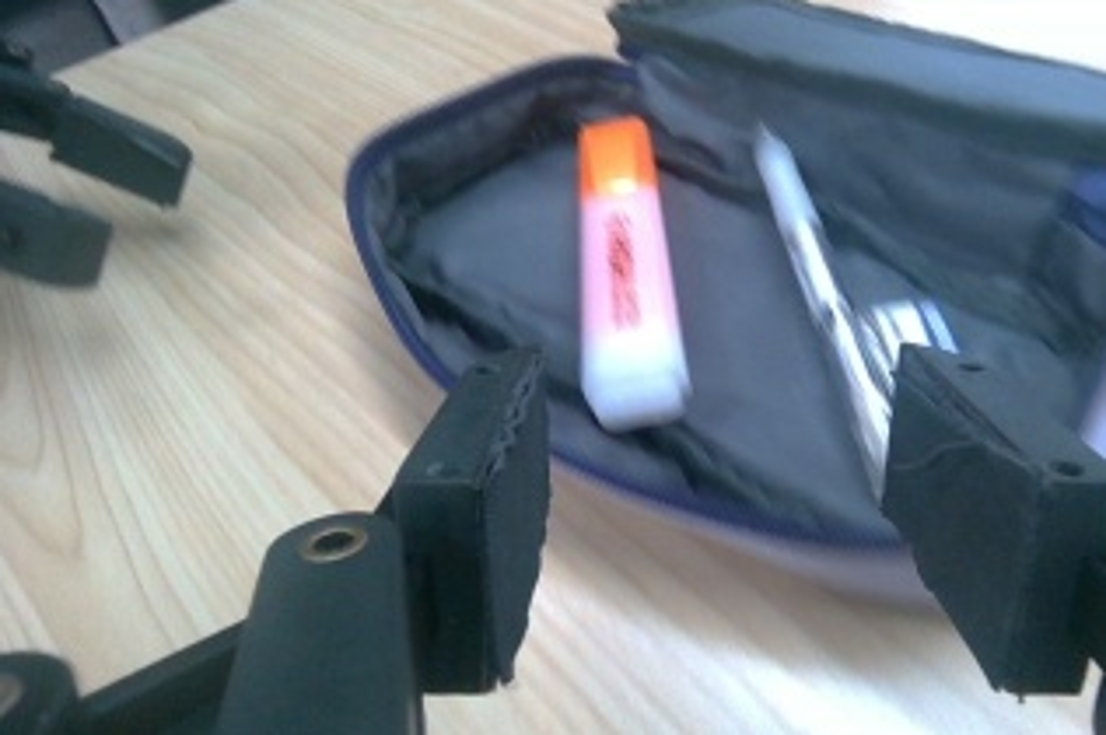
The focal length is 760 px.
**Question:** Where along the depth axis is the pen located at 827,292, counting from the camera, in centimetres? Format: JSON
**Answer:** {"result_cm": 20.2}

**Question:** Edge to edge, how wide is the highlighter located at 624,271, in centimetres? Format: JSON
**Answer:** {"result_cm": 2.4}

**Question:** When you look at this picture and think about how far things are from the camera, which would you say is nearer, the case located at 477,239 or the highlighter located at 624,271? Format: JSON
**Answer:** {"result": "highlighter"}

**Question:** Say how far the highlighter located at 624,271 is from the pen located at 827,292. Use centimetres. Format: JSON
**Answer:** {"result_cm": 5.4}

